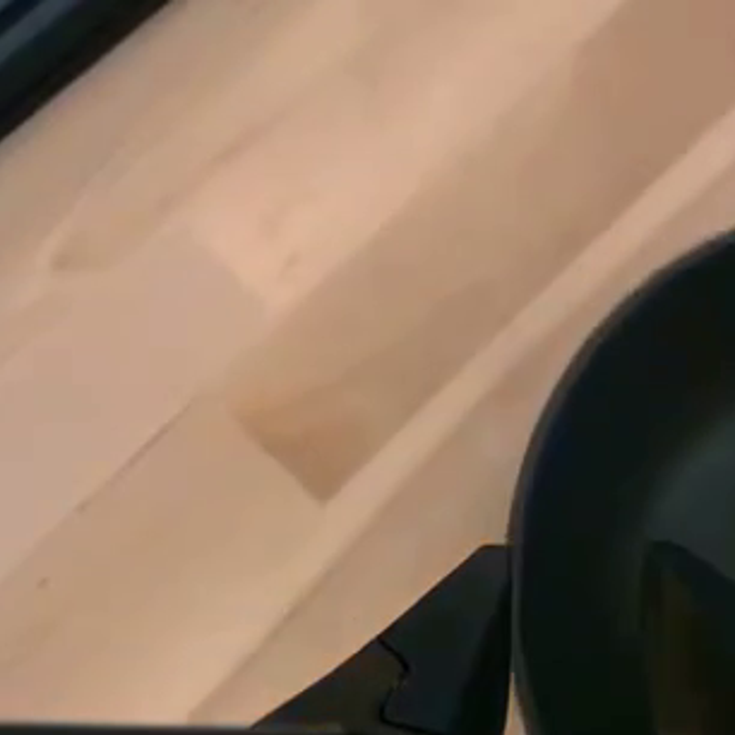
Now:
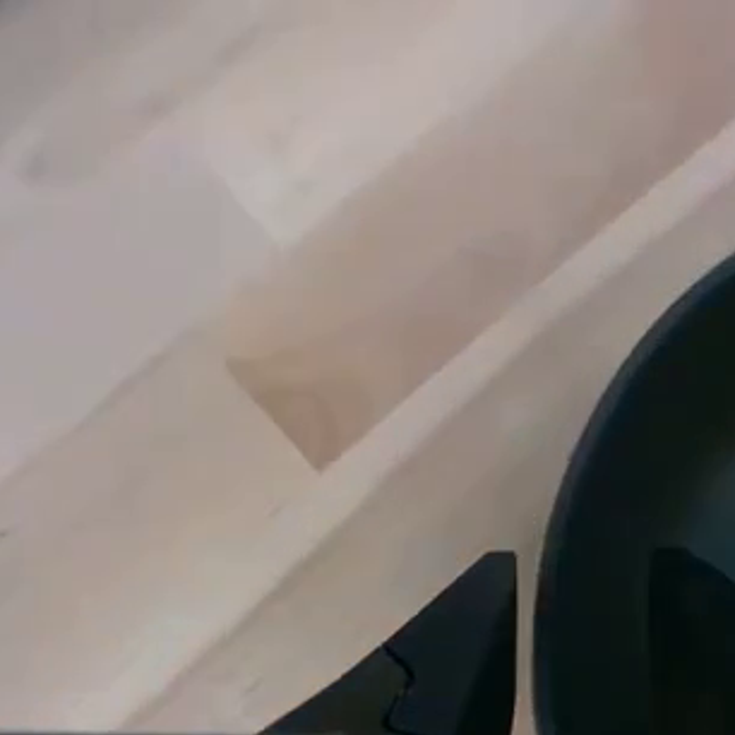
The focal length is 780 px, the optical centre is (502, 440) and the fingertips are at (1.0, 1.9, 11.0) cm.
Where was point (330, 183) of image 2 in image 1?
[317, 257]
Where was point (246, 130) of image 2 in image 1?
[242, 219]
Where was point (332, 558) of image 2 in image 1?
[339, 581]
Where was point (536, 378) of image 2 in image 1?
[512, 407]
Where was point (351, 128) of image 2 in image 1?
[333, 209]
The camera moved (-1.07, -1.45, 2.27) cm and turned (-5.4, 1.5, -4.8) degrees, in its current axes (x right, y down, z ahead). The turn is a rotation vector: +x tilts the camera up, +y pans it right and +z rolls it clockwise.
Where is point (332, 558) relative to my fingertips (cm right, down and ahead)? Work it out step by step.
Same point in image 1: (339, 581)
Lens distortion: small
Without the rotation = (339, 581) rotated by (5.4, -1.5, 4.8) degrees = (311, 492)
Parallax in y = 492 − 558 = -66 px
Pixels from centre = 492 − 440 = 52 px
Depth = (focal length × move down − pixels from centre × move ahead) / parallax = (780 × (-1.45) − 52 × 2.27) / (-66) = (-1131 − 118.04) / (-66) = -1249.04 / (-66) = 18.9 cm
Right of the camera = (x − centre x) × depth / focal length = (332 − 502) × 18.9 / 780 = -4.1 cm
Down from the camera = (y − centre y) × depth / focal length = (558 − 440) × 18.9 / 780 = 2.9 cm
Offset = (right, down, depth) − fingertips = (-4.1, 2.9, 18.9) − (1.0, 1.9, 11.0) = (-5.1, 1.0, 7.9) cm
Between the fingers? no
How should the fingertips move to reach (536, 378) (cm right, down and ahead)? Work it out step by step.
Same point in image 1: (512, 407)
Lens distortion: small
Without the rotation = (512, 407) rotated by (5.4, -1.5, 4.8) degrees = (497, 333)
Parallax in y = 333 − 378 = -45 px
Pixels from centre = 333 − 440 = -107 px
Depth = (focal length × move down − pixels from centre × move ahead) / parallax = (780 × (-1.45) − (-107) × 2.27) / (-45) = (-1131 − (-242.89)) / (-45) = -888.11 / (-45) = 19.7 cm
Right of the camera = (x − centre x) × depth / focal length = (536 − 502) × 19.7 / 780 = 0.9 cm
Down from the camera = (y − centre y) × depth / focal length = (378 − 440) × 19.7 / 780 = -1.6 cm
Offset = (right, down, depth) − fingertips = (0.9, -1.6, 19.7) − (1.0, 1.9, 11.0) = (-0.1, -3.5, 8.7) cm
Between the fingers? no
